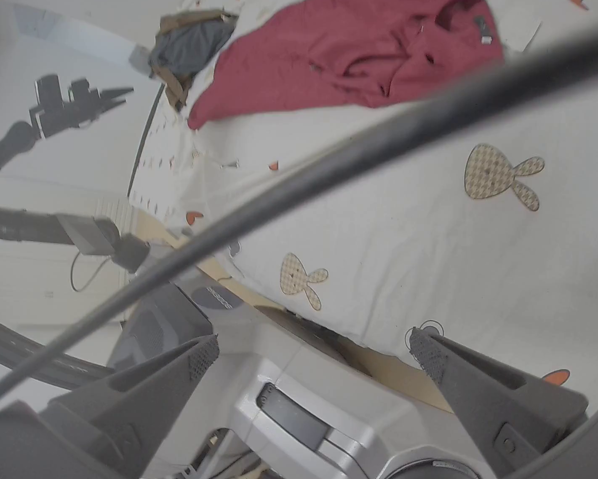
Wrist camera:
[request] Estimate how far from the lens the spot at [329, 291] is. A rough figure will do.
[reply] Roughly 11 inches from the viewpoint.
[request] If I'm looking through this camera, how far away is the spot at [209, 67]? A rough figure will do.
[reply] Somewhere near 24 inches.
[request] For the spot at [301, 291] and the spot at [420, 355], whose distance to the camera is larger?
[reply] The spot at [301, 291] is the farther one.
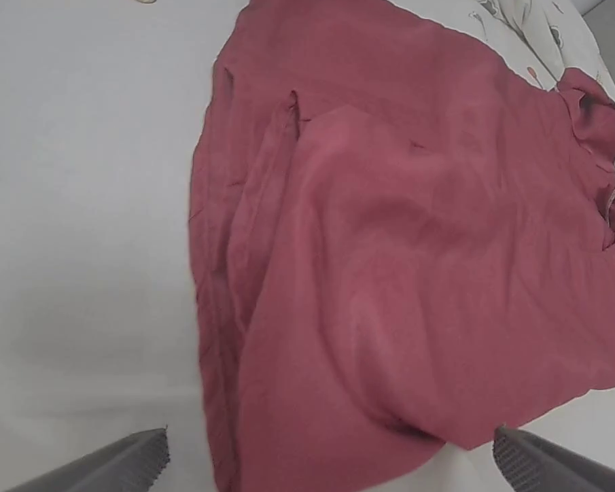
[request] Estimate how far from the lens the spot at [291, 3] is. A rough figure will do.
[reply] Roughly 7 inches from the viewpoint.
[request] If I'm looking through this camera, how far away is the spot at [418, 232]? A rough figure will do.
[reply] Somewhere near 5 inches.
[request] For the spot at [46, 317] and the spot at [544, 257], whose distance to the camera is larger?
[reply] The spot at [544, 257] is the farther one.
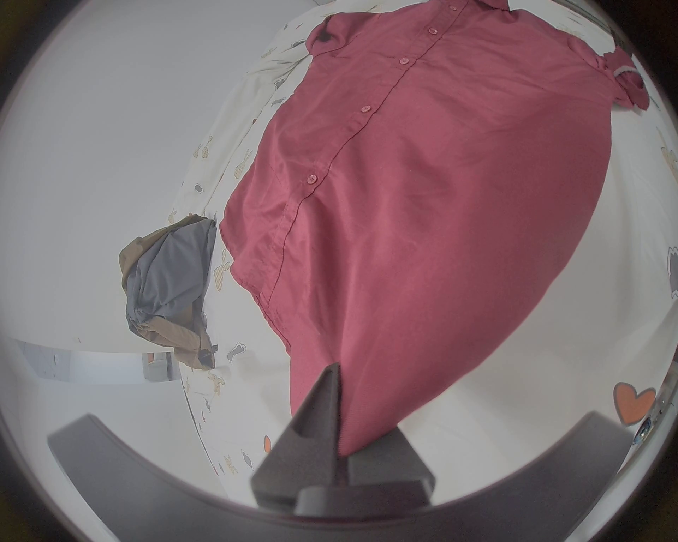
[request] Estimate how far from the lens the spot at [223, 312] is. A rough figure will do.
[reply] Roughly 12 inches from the viewpoint.
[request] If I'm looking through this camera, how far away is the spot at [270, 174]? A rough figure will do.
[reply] Somewhere near 10 inches.
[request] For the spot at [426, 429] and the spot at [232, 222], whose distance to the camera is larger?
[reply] The spot at [232, 222] is the farther one.
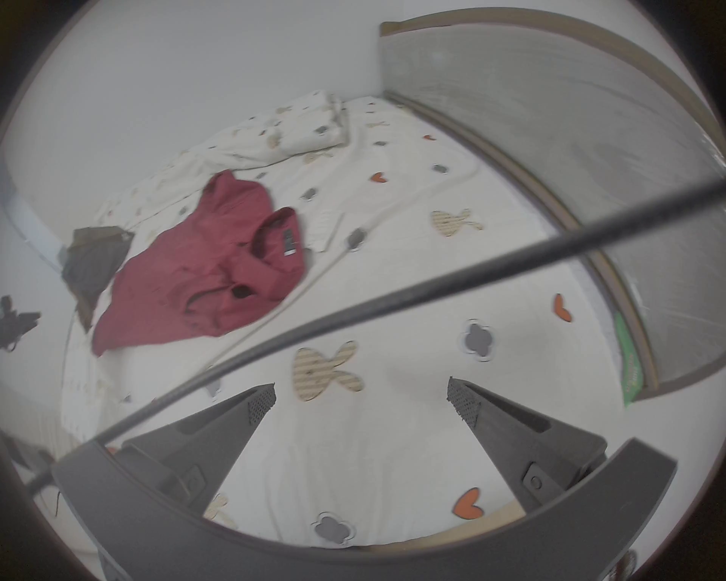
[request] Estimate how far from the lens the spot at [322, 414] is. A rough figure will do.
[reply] Roughly 7 inches from the viewpoint.
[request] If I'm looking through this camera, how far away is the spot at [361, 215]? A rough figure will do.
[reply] Somewhere near 12 inches.
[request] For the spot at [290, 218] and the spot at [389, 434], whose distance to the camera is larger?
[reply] The spot at [290, 218] is the farther one.
